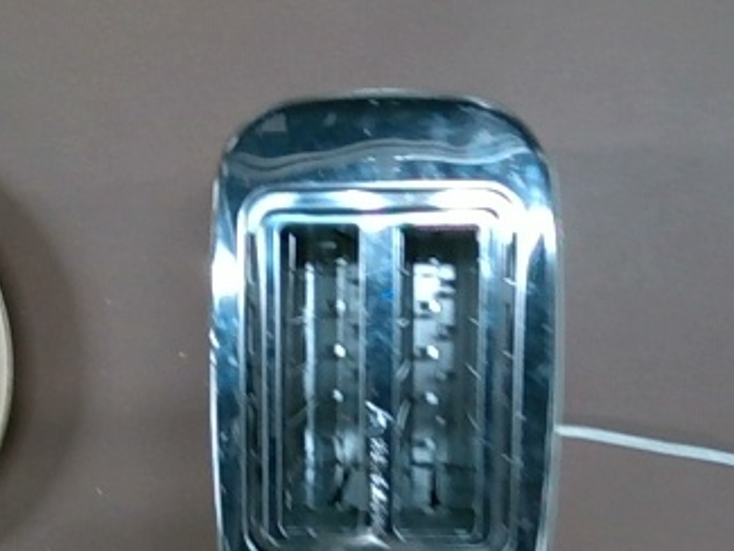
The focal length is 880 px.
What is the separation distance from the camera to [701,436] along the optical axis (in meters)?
0.545

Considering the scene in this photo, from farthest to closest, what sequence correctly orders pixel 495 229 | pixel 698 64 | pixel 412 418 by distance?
pixel 698 64
pixel 412 418
pixel 495 229

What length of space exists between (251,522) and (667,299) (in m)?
0.303

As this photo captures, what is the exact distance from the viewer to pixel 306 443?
407 millimetres

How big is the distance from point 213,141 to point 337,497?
269 mm

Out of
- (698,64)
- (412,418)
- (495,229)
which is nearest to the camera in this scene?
(495,229)

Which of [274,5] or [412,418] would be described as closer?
[412,418]

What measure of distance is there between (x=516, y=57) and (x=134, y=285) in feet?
0.926

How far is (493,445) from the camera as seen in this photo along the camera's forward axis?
388 mm

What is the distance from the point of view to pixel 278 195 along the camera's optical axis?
0.387m

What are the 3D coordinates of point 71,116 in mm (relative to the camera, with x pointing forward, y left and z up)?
(579, 193, 103)

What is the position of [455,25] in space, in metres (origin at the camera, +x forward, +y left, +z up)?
(0.561, -0.054, 0.153)

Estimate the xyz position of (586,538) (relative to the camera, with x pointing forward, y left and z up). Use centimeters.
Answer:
(54.9, -14.1, -16.9)

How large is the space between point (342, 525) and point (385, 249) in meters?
0.128

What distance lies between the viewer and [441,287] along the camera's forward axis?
0.455 m

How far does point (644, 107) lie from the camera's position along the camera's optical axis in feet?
1.811

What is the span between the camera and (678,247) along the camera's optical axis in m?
0.549

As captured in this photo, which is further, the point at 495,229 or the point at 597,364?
the point at 597,364

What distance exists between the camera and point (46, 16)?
0.581 m

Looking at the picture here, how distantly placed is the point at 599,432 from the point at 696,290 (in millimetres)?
107

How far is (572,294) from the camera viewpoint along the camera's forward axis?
1.813 ft

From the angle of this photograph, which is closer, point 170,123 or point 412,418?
point 412,418

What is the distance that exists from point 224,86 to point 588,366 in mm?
291
